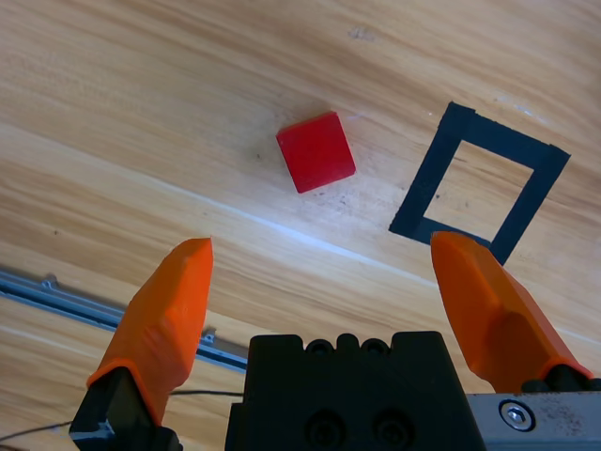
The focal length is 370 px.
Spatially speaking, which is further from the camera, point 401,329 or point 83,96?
point 401,329

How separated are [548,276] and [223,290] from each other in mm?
270

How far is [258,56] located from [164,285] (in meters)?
0.196

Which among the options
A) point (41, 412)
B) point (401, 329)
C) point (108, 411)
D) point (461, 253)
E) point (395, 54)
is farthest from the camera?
point (41, 412)

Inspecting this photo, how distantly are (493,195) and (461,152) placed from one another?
0.044m

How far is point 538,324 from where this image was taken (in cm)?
8.7

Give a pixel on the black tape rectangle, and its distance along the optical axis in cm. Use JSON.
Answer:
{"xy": [430, 168], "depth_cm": 27.5}

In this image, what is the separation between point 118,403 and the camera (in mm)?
74

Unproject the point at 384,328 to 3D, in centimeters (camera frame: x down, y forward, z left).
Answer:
(8.6, 31.7, -7.3)

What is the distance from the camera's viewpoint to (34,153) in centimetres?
26.8

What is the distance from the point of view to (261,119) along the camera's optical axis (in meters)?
0.263

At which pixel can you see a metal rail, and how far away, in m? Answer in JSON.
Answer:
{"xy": [57, 291], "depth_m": 0.298}

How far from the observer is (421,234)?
0.291 m

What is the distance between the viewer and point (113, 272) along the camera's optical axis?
0.298 metres

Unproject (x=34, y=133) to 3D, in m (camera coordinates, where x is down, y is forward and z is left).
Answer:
(-0.068, 0.263, 0.191)

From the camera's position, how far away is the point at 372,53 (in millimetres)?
250

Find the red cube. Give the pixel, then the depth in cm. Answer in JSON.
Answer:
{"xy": [315, 151], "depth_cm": 23.1}

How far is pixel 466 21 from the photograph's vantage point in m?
0.244

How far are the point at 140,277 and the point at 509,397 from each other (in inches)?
11.22

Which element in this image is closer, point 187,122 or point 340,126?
point 340,126
